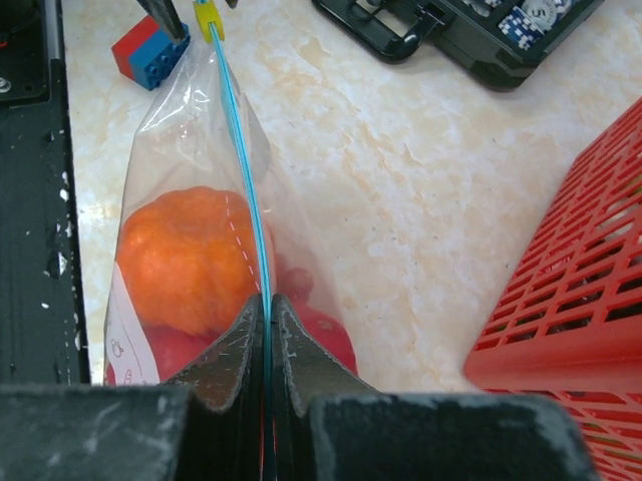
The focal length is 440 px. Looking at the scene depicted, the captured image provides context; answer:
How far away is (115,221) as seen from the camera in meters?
0.351

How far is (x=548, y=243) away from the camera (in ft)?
1.133

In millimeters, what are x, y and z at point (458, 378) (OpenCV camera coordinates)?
(110, 111, 358)

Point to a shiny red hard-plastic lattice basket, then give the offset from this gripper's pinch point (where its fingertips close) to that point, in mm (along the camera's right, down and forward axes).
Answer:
(599, 302), offset (150, 8, 70)

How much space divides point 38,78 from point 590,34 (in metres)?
0.590

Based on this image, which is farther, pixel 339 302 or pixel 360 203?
pixel 360 203

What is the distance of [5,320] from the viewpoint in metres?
0.306

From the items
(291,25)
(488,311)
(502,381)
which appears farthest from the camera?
(291,25)

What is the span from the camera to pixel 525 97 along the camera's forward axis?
0.473 m

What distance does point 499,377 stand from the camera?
297 millimetres

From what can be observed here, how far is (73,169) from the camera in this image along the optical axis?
36.0 cm

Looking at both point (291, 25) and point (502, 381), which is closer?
point (502, 381)

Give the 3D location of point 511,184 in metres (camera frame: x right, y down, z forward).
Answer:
(0.181, -0.053, 0.432)

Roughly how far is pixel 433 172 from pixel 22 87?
0.386m

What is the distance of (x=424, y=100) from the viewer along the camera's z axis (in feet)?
1.473

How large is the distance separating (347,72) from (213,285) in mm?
326

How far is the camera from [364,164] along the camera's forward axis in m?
0.411

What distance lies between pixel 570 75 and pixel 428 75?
16.3 cm
